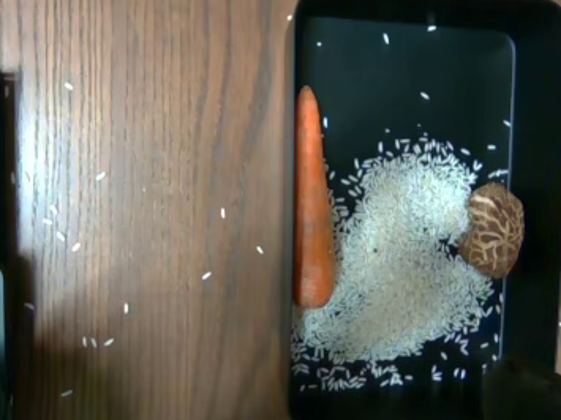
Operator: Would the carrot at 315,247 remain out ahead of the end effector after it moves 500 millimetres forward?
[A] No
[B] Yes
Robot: A
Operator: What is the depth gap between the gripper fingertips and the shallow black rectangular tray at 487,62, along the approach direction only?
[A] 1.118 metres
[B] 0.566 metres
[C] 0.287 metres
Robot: C
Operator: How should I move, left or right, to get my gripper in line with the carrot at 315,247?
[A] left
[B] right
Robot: B
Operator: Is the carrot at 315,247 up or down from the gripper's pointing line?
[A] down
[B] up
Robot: A
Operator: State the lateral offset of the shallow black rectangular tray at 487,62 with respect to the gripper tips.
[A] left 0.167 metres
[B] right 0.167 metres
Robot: B
